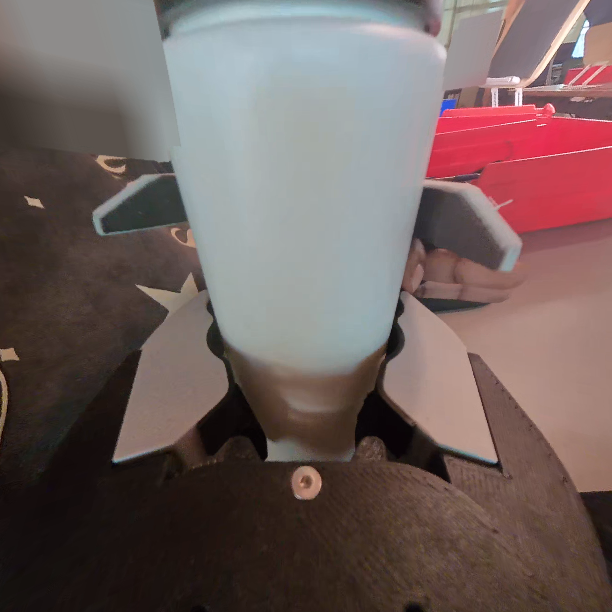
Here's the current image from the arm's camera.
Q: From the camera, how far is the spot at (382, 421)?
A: 73 mm
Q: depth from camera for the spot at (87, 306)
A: 136 mm
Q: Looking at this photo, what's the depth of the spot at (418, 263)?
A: 110 mm
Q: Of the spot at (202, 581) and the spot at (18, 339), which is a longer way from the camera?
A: The spot at (18, 339)
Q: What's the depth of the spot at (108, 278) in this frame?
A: 150 mm
